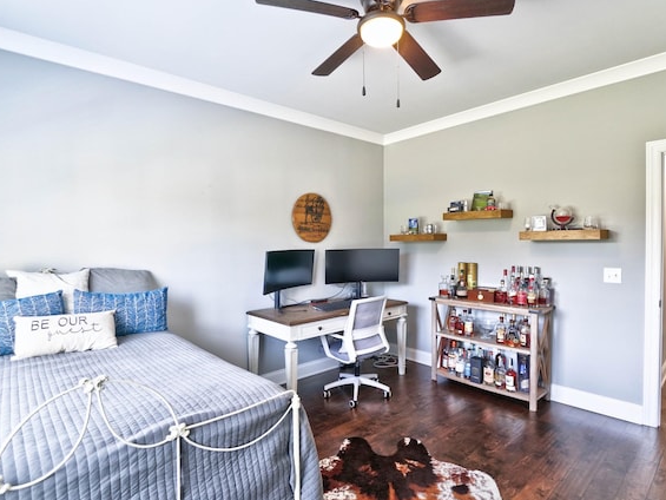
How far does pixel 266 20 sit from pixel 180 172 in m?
1.34

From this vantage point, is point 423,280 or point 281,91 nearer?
point 281,91

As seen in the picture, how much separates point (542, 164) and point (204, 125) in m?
2.83

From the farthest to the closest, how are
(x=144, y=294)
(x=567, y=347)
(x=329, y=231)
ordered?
1. (x=329, y=231)
2. (x=567, y=347)
3. (x=144, y=294)

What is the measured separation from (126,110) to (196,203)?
79cm

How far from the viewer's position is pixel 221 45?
96.5 inches

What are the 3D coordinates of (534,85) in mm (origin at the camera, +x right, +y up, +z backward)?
(1630, 1328, -3020)

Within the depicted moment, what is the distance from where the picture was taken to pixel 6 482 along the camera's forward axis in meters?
0.97

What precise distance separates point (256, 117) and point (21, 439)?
113 inches

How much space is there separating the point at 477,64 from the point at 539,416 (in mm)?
2627

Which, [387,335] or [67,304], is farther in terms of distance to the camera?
[387,335]

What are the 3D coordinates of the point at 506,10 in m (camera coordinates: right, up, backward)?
(0.75, 1.03, -1.61)

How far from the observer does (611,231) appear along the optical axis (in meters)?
2.79

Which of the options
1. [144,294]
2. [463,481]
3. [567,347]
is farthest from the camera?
[567,347]

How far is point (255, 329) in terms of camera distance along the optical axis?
10.7 ft

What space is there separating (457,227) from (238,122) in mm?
2283

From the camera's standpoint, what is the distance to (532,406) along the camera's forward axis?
2.90m

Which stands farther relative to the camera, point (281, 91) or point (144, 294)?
point (281, 91)

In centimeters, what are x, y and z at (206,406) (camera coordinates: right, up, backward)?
(-45, -56, -136)

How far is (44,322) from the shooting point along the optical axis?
1.98 metres

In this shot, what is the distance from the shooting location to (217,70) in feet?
9.16

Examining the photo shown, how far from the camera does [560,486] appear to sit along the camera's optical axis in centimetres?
199

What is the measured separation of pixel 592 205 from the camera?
2888 millimetres
